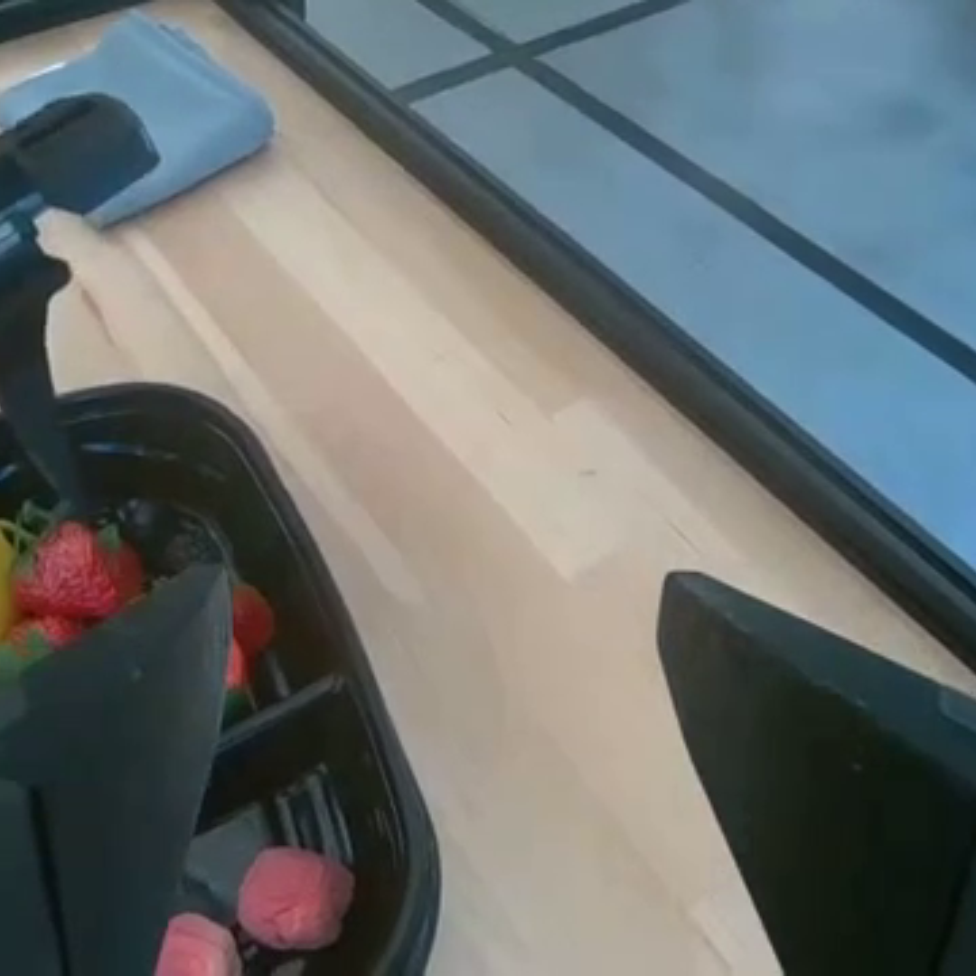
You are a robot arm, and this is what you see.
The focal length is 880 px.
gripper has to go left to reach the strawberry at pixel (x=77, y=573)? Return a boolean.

true

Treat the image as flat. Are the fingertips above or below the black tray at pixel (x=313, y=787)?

above

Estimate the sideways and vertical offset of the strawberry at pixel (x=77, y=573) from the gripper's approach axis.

left 10.7cm, down 7.5cm

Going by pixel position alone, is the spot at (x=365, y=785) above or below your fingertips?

below

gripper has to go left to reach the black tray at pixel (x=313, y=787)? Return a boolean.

true

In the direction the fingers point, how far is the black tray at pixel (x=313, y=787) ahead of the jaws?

around 13.8cm

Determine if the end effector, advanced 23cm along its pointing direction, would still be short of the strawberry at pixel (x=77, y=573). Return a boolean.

false

